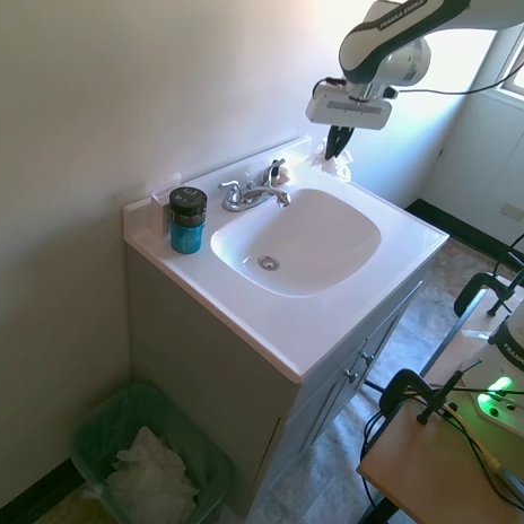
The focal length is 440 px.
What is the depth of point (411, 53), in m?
0.786
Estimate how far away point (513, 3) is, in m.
0.606
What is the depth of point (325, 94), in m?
0.924
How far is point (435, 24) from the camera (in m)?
0.661
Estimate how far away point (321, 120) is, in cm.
96.4
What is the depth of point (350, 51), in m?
0.774
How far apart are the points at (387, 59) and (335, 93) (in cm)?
17.8
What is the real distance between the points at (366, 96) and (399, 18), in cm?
22.7
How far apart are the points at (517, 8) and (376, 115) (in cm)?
39.1
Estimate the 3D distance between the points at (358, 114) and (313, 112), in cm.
11.1
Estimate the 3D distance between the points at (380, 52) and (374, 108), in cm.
25.3
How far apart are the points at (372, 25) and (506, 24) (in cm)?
19.9
